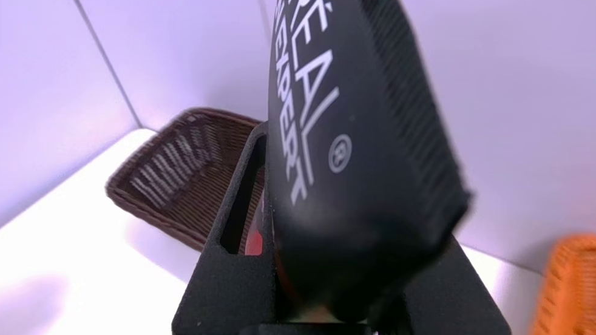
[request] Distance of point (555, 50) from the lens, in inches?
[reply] 12 inches
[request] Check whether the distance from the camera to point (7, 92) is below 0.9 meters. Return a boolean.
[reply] True
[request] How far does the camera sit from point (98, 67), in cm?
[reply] 69 centimeters
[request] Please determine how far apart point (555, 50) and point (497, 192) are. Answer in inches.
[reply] 6 inches
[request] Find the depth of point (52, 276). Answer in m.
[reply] 0.54 meters
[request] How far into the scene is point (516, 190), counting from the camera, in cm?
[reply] 39 centimeters
